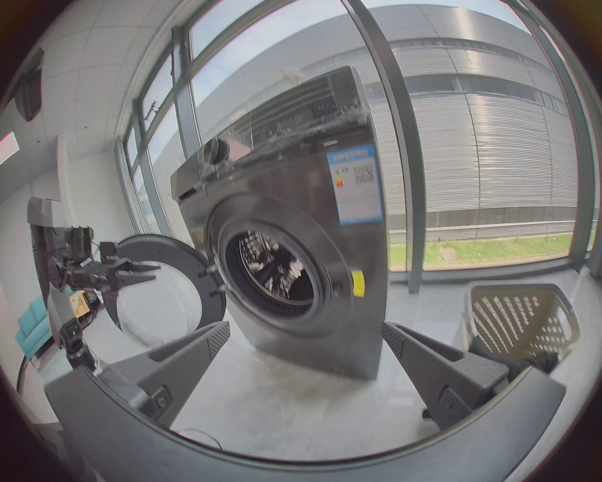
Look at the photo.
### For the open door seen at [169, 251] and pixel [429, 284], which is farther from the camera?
pixel [429, 284]

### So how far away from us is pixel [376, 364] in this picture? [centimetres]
37.7

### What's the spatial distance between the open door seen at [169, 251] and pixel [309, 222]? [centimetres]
42.1

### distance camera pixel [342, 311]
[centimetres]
34.2

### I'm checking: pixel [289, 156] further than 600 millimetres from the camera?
no

